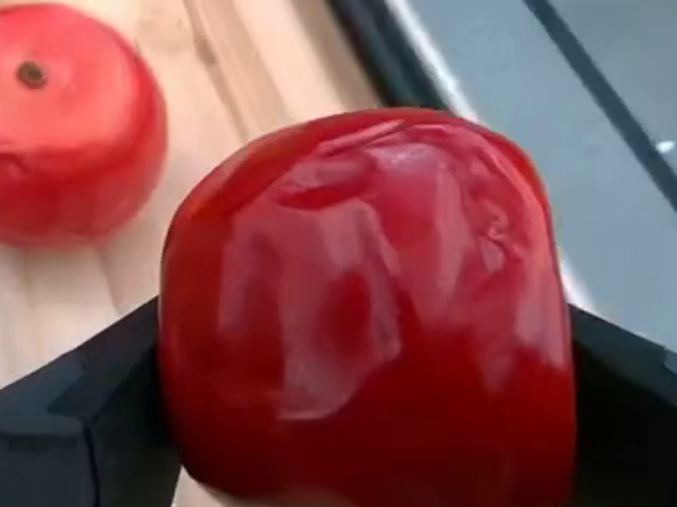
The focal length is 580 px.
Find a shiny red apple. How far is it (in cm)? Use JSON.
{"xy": [363, 313], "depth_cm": 6.8}
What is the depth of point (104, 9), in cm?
26.3
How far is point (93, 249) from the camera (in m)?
0.21
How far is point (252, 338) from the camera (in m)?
0.07
